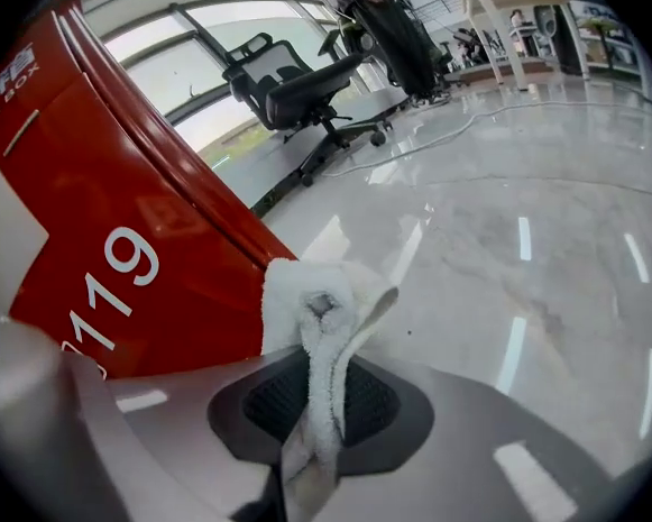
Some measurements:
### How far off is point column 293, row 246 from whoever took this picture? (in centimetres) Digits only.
39.5

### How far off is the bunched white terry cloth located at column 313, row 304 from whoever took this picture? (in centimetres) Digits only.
9.8

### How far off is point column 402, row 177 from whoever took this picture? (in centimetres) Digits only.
32.2

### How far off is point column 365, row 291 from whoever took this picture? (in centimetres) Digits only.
9.8

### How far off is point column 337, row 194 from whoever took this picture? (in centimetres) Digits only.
47.7

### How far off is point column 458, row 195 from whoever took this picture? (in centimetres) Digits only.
19.2

